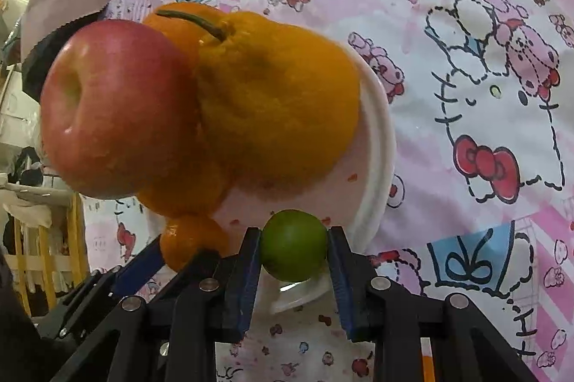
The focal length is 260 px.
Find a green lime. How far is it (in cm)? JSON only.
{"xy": [294, 238], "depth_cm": 11.2}
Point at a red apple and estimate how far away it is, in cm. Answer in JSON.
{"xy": [118, 96], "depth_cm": 7.2}
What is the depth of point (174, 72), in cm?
9.1
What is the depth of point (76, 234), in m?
1.046
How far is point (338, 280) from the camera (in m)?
0.089
